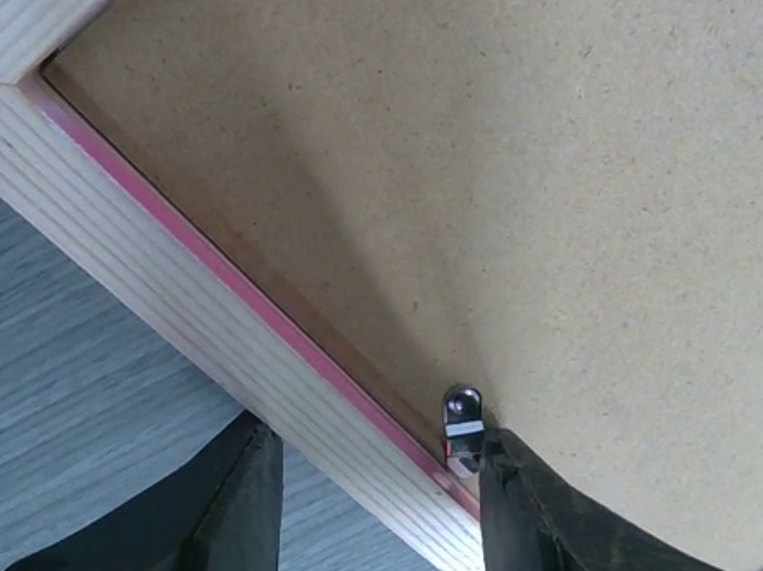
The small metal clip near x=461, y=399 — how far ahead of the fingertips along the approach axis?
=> 1 cm or so.
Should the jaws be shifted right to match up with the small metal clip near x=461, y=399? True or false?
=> True
